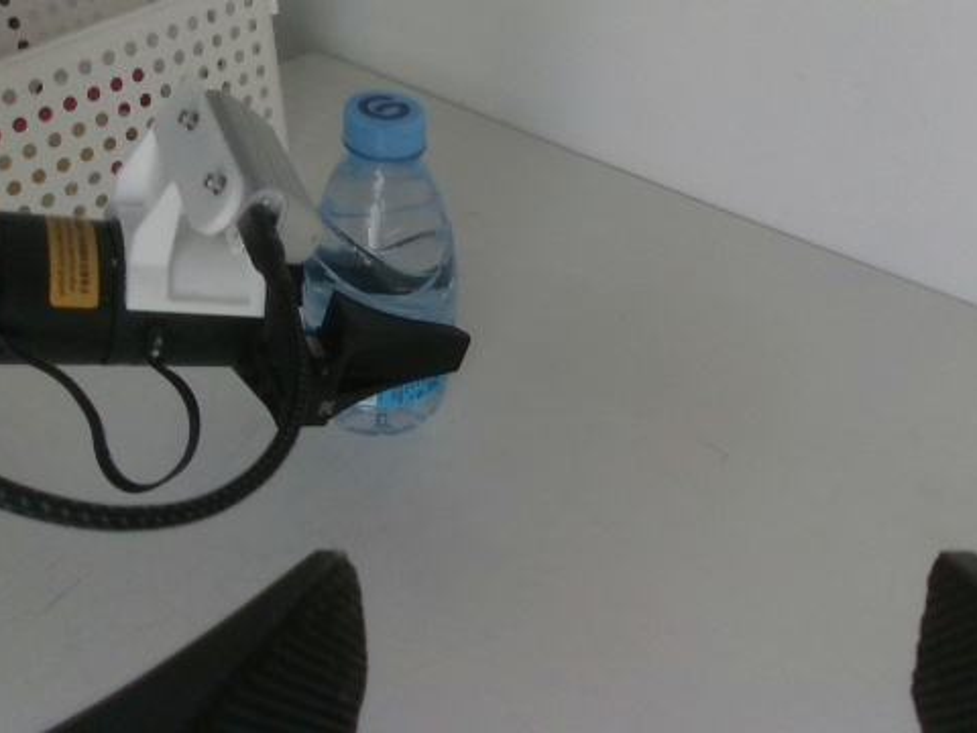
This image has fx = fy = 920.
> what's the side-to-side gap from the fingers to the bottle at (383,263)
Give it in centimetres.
10.1 centimetres to the left
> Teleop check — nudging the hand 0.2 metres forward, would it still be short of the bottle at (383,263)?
yes
